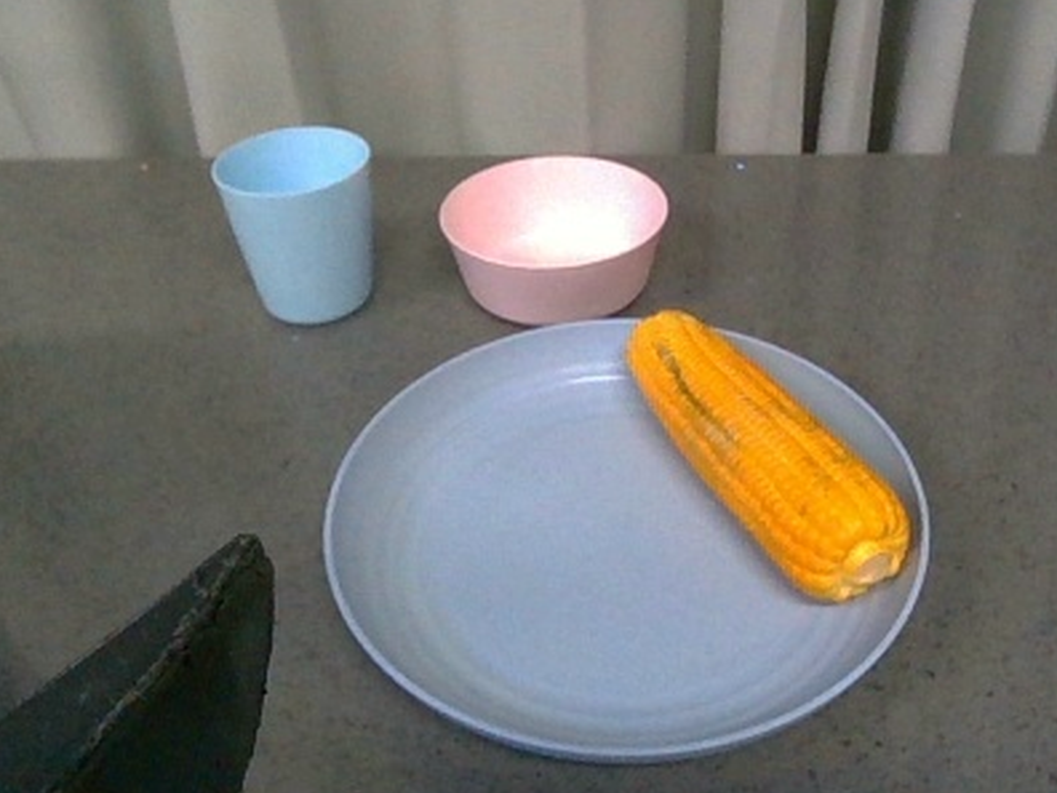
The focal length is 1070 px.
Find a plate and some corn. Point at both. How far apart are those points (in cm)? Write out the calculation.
Plate: pixel (532, 562), depth ≈ 40.8 cm
Corn: pixel (828, 521), depth ≈ 37.1 cm
Gap across the image ≈ 10.9 cm
Depth gap = 40.8 - 37.1 = 3.7 cm
Total distance = √(gap across the image² + depth gap²) = √(10.9² + 3.7²) = 11.5 cm
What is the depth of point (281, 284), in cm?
53.8
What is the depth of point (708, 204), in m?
0.670
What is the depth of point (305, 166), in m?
0.569
